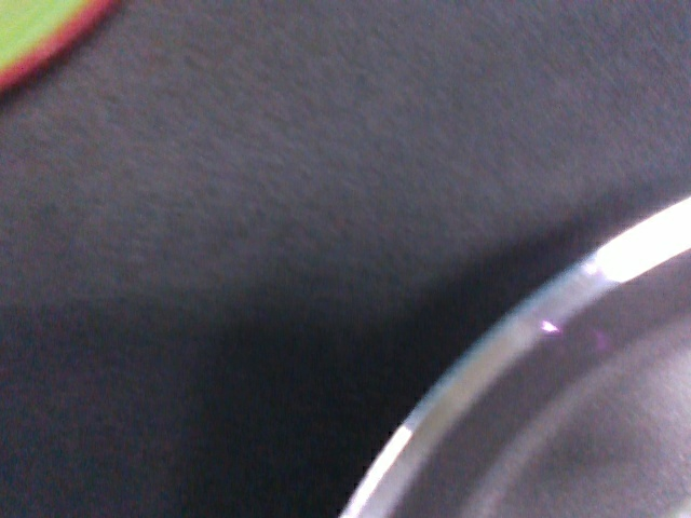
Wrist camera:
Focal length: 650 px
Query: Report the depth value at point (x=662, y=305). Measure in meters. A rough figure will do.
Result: Looks like 0.13 m.
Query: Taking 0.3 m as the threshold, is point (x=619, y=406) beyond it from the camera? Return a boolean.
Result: false
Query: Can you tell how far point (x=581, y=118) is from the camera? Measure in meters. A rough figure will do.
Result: Roughly 0.14 m.
